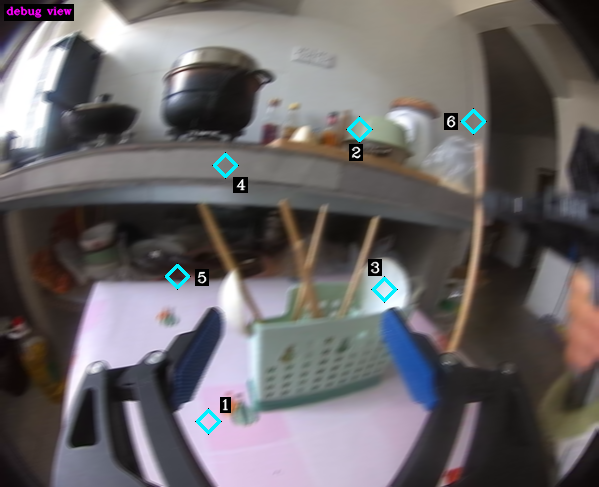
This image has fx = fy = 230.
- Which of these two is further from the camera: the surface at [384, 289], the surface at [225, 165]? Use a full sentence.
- Of the surface at [384, 289] and the surface at [225, 165], the more remote from the camera is the surface at [225, 165].
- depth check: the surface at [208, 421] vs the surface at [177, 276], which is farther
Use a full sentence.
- In terms of distance to the camera, between the surface at [208, 421] and the surface at [177, 276] the larger belongs to the surface at [177, 276].
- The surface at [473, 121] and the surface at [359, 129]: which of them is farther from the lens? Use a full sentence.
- Of the surface at [473, 121] and the surface at [359, 129], the one with the larger depth is the surface at [473, 121].
